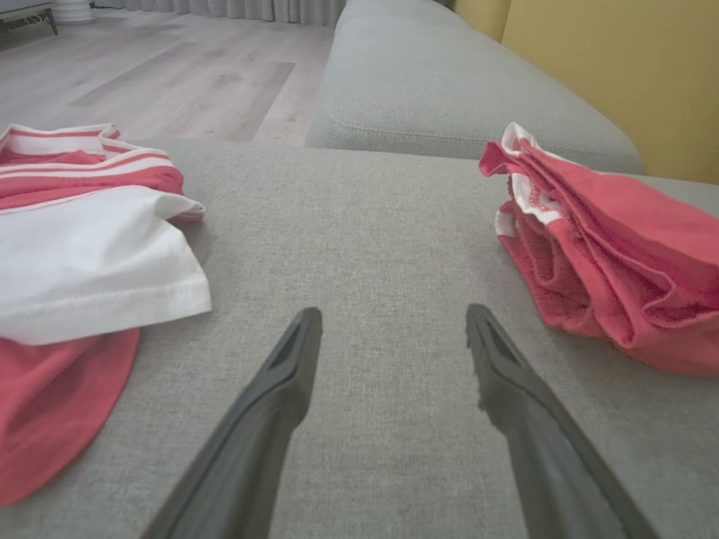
Pixel (452, 509): less than 0.2 m from camera? (Y/N)
Y
Pixel (441, 198): less than 0.1 m from camera? (Y/N)
N
Pixel (150, 381): less than 0.088 m from camera? (Y/N)
N
Pixel (413, 519): less than 0.3 m from camera? (Y/N)
Y
Pixel (310, 484): less than 0.057 m from camera? (Y/N)
N
Pixel (306, 62): less than 4.3 m from camera? (Y/N)
Y
